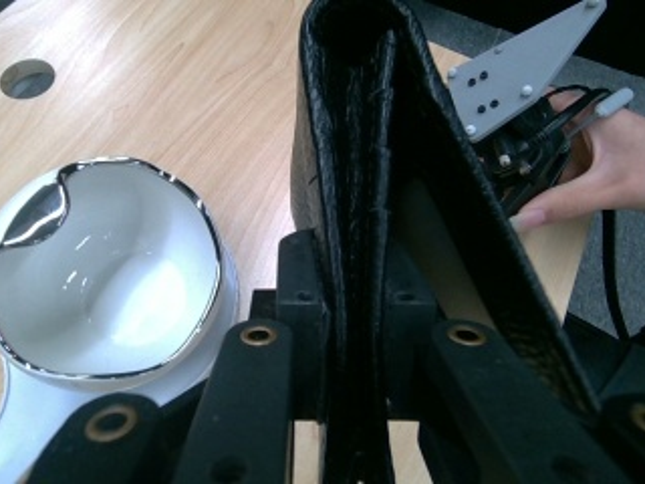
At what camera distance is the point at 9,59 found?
39.8 cm

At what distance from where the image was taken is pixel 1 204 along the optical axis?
33.6 cm

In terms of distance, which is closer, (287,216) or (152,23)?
(287,216)

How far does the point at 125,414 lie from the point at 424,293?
0.179 ft

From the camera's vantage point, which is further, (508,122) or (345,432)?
(508,122)

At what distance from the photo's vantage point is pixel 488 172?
0.289 metres

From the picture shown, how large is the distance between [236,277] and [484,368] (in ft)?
0.898

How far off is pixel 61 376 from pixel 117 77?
0.996ft

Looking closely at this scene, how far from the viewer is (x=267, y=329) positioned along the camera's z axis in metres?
0.076

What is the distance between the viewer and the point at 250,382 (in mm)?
64

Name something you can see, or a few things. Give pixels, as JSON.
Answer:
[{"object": "black leather wallet", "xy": [369, 130]}]

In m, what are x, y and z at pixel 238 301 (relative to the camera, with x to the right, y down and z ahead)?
(-0.062, 0.044, 0.319)

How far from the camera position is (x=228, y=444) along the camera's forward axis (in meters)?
0.053

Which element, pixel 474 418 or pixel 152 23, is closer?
pixel 474 418

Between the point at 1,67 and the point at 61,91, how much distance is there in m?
0.069

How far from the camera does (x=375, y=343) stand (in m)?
0.081

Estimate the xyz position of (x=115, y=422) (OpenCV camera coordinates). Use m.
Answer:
(-0.029, 0.025, 0.059)

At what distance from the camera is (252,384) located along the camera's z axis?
0.063 metres
